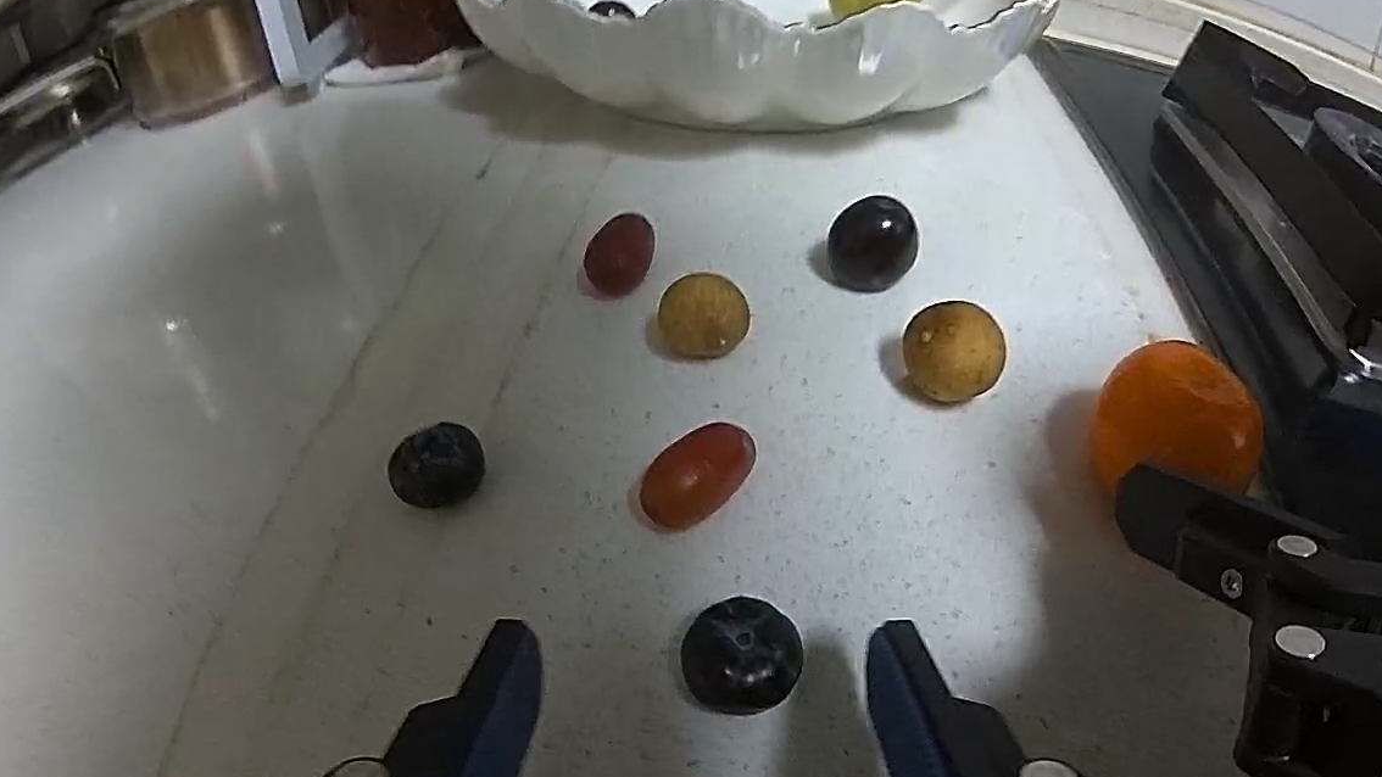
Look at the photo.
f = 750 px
If rows were numbered upward starting from the bottom edge, which of the blueberry or the red grape tomato located at (697, 475) would be in a higher-numbered row?
the red grape tomato
Scanning the image left to right, which of the dark round grape located at (871, 241) or the dark red grape located at (618, 255) would the arm reach last?
the dark round grape
If paper is unrolled rightward across the image from beyond both, which of the dark round grape located at (871, 241) or the dark red grape located at (618, 255) vanishes under it first?
the dark red grape
If you cropped rows off the bottom of the photo one at a time, which of the blueberry or the dark red grape located at (618, 255) would disappear first?
the blueberry
